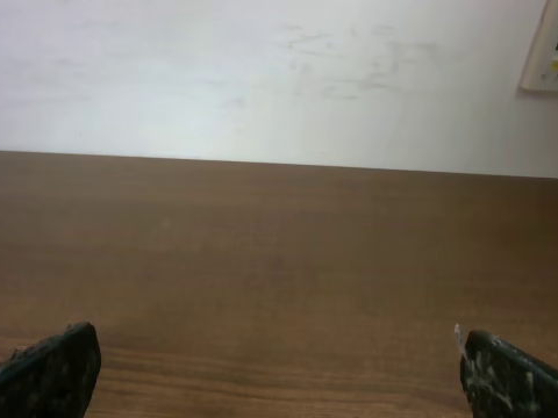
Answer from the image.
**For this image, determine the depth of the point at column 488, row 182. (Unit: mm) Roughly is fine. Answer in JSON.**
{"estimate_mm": 589}

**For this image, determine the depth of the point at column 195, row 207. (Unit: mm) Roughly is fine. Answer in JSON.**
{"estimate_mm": 493}

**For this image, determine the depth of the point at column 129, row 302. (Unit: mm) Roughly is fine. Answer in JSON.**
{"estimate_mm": 341}

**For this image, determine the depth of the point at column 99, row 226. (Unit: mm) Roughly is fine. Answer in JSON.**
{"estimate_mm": 445}

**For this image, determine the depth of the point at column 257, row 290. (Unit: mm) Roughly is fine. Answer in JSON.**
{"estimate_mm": 359}

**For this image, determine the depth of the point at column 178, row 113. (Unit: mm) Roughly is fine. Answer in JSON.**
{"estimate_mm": 596}

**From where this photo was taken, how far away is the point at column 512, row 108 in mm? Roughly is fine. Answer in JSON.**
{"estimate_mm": 564}

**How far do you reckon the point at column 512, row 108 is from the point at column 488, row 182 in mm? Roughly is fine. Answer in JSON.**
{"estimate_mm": 117}

